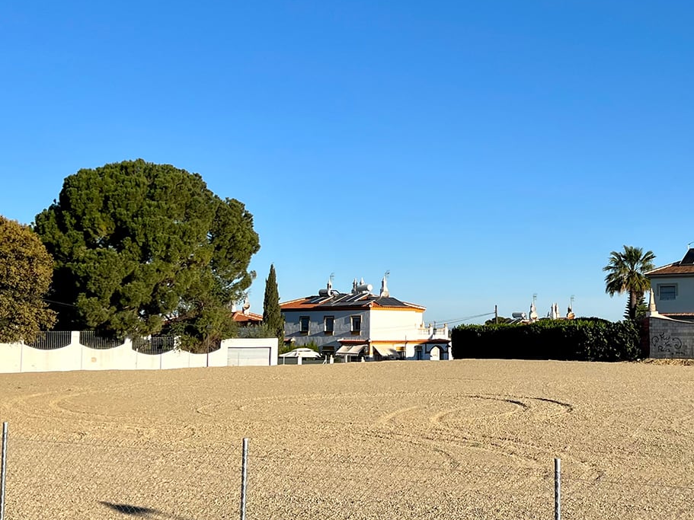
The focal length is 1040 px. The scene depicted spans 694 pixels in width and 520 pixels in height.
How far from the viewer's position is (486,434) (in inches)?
907

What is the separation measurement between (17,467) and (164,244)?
4111cm

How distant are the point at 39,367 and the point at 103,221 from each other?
349 inches

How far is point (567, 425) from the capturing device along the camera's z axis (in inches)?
944

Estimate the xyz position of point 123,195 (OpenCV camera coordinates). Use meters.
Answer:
(-12.43, -3.62, 59.82)

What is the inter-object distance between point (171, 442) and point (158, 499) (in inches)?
277

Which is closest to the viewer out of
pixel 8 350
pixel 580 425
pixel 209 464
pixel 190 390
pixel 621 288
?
pixel 209 464

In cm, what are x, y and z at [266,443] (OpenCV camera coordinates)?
(-170, 393, 2251)

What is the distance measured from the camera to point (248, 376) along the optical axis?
42438 millimetres

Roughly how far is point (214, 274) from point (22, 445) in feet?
136

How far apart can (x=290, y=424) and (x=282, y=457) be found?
5343mm

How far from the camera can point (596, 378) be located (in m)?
35.9

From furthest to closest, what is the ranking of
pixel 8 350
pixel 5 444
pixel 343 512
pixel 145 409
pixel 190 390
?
pixel 8 350
pixel 190 390
pixel 145 409
pixel 343 512
pixel 5 444

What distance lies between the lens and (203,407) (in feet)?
98.8

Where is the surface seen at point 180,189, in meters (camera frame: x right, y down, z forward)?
(-9.58, -4.10, 61.63)

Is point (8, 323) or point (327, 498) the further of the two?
point (8, 323)

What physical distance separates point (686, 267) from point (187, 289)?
31.6 meters

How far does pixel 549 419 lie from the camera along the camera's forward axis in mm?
25013

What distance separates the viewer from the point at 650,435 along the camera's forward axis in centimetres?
2180

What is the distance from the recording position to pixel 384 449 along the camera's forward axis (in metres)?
20.9

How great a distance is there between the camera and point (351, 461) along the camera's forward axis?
63.3 ft

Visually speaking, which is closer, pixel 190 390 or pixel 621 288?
pixel 190 390

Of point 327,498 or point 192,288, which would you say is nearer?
point 327,498
